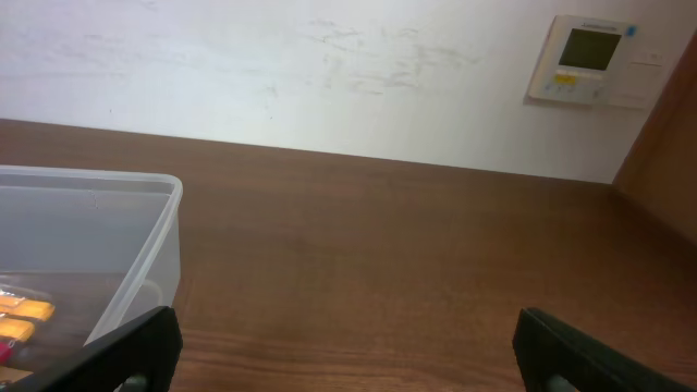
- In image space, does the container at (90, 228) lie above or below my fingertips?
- above
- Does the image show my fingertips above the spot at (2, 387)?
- yes
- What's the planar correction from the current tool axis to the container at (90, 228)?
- left by 216 millimetres, then down by 77 millimetres
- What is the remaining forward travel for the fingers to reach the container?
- approx. 184 millimetres
